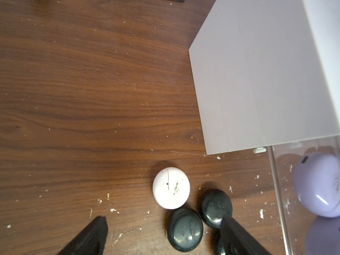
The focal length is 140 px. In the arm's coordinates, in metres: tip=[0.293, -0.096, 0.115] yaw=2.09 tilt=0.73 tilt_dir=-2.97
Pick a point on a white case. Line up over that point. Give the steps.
White case: pixel (171, 191)
Spot straight below the gripper: (140, 192)
Error right in the picture ≈ 0.035 m
Error up in the picture ≈ 0.003 m
Picture right, in the arm's axes = (cos(yaw), sin(yaw)) = (cos(2.09), sin(2.09)) = (-0.496, 0.868)
Picture up, in the arm's axes = (-sin(yaw), cos(yaw)) = (-0.868, -0.496)
Move = error right × picture right + error up × picture up = 0.035 × (-0.496, 0.868) + 0.003 × (-0.868, -0.496) = (-0.020, 0.029) m
Goal = tip + move = (0.293, -0.096) + (-0.020, 0.029) = (0.273, -0.067) m
Length of the move = √((-0.020)² + 0.029²) = 0.035 m
Lined up before the move (within 0.02 m)? 0.035 ≥ 0.02, so no
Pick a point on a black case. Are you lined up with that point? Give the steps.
Black case: pixel (185, 229)
Spot straight below the gripper: (140, 192)
Error right in the picture ≈ 0.052 m
Error up in the picture ≈ -0.039 m
Picture right, in the arm's axes = (cos(yaw), sin(yaw)) = (cos(2.09), sin(2.09)) = (-0.496, 0.868)
Picture up, in the arm's axes = (-sin(yaw), cos(yaw)) = (-0.868, -0.496)
Move = error right × picture right + error up × picture up = 0.052 × (-0.496, 0.868) + (-0.039) × (-0.868, -0.496) = (0.008, 0.064) m
Goal = tip + move = (0.293, -0.096) + (0.008, 0.064) = (0.301, -0.032) m
Length of the move = √(0.008² + 0.064²) = 0.064 m
Lined up (within 0.02 m)? 0.064 ≥ 0.02, so no
